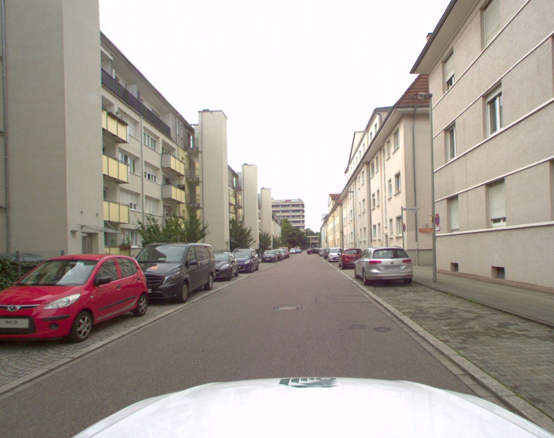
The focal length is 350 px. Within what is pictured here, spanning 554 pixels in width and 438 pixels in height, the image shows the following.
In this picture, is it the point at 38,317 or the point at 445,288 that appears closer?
the point at 38,317

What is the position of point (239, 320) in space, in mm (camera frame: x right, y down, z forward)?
(-752, 2106, 7216)

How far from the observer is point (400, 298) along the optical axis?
9.28 meters

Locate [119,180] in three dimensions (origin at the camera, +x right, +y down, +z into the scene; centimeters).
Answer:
(-1052, -246, 2474)

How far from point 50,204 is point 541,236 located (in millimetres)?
16080

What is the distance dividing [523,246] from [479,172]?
3.49 m

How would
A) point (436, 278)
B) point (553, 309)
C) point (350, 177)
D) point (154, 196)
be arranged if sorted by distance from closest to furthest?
point (553, 309) → point (436, 278) → point (154, 196) → point (350, 177)

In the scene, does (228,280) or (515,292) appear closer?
(515,292)

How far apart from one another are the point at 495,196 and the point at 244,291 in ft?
30.2

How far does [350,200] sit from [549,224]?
1626 inches

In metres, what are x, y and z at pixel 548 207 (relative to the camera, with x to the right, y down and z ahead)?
(6.94, -0.30, 8.39)

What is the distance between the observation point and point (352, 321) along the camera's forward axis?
673cm

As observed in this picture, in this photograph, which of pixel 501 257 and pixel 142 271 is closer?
pixel 142 271

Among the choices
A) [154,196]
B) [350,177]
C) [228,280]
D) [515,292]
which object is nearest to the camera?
[515,292]

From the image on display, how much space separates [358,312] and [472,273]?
737 cm

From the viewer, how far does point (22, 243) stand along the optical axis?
1356cm

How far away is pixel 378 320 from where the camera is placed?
6727mm

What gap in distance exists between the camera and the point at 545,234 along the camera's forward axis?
8.47 m

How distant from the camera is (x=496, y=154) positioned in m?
10.9

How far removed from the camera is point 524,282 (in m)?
9.32

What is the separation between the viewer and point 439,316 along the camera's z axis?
6.77 meters

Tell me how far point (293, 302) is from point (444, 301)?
3.93 metres

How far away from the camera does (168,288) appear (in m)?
10.3
